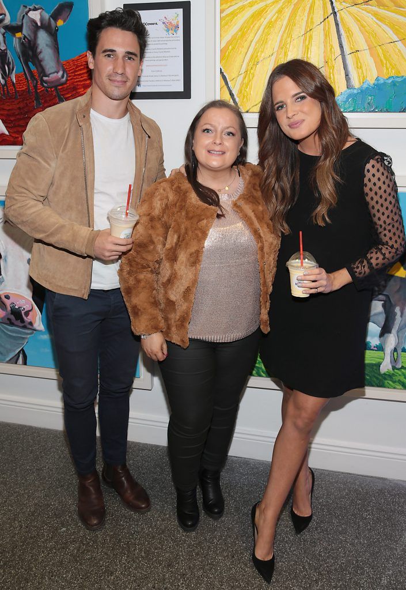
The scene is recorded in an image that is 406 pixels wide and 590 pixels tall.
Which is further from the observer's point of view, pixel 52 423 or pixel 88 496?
pixel 52 423

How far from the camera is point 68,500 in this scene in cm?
234

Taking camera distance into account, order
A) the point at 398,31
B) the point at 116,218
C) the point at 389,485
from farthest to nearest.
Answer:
the point at 389,485
the point at 398,31
the point at 116,218

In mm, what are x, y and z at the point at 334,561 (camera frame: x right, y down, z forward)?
(547, 1110, 2023)

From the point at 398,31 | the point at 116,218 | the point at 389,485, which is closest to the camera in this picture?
the point at 116,218

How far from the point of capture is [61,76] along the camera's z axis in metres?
2.33

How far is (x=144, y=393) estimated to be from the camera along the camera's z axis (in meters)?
2.77

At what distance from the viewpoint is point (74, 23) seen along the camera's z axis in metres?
2.25

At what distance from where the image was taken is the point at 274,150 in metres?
1.85

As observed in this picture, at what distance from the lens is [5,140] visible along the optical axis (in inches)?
98.8

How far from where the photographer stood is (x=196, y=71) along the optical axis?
224 centimetres

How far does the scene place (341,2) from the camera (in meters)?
2.04

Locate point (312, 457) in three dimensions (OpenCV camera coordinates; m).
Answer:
(0.59, 0.88, 2.63)

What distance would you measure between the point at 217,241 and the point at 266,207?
0.24 metres

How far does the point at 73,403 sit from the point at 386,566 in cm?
147

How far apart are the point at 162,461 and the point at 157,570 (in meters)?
0.74

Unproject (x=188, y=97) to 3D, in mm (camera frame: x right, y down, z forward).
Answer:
(-67, -923, 2273)

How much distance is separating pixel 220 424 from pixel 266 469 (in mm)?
674

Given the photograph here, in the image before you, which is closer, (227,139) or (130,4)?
(227,139)

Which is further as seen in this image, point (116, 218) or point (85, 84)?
point (85, 84)

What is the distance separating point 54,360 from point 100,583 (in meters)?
1.27

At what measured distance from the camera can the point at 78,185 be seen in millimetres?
1873

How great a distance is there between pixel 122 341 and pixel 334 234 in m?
1.01
